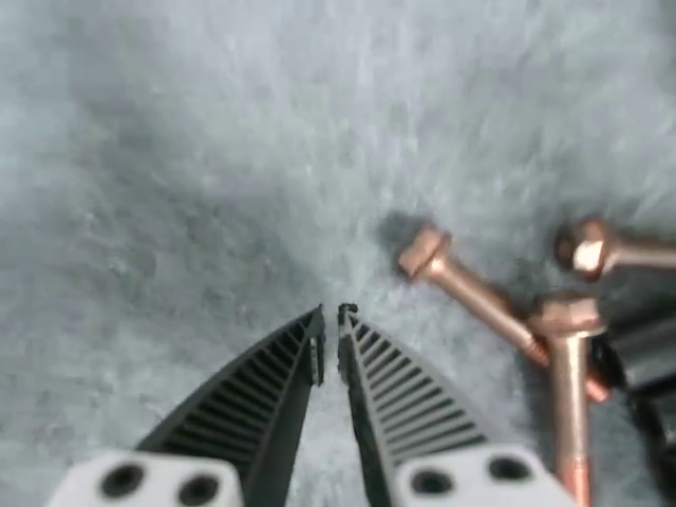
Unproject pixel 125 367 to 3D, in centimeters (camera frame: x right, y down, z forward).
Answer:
(-6.5, 3.4, 14.6)

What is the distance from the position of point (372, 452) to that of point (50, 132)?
140 millimetres

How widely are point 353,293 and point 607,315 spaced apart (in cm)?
7.6

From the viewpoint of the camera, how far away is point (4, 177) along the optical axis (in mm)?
151

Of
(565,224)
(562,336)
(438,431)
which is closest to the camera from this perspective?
(438,431)

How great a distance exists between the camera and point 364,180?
0.149m

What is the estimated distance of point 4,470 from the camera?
14.5 centimetres

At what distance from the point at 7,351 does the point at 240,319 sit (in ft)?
0.241

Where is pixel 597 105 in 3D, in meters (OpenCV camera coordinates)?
(0.082, -0.047, 0.151)

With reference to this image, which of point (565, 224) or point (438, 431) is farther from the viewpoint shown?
point (565, 224)

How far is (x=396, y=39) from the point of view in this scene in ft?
0.508

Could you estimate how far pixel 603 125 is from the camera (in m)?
0.150

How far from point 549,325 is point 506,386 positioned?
0.026m

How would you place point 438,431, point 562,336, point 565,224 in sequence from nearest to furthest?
point 438,431 < point 562,336 < point 565,224

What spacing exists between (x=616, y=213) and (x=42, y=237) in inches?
7.02

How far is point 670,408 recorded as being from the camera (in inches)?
5.03

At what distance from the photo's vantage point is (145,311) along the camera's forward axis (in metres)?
0.147

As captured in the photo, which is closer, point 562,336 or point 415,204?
point 562,336

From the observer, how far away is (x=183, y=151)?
0.152 meters

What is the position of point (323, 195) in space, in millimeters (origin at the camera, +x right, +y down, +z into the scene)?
(-5, -18, 149)

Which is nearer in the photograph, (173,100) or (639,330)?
(639,330)

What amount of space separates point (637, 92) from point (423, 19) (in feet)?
0.236

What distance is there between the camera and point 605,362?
0.448 feet
